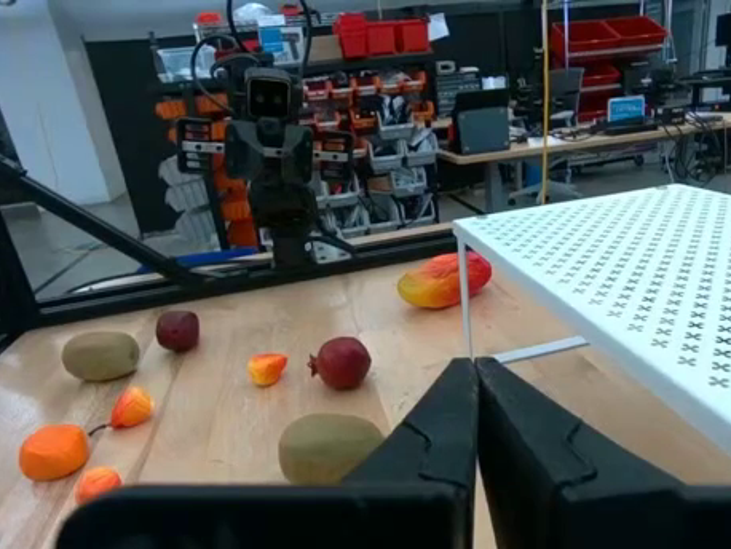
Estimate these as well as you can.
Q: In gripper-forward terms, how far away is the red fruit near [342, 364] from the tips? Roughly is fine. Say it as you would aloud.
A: thirty centimetres
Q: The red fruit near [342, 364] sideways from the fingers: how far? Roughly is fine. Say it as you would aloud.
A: left by eight centimetres
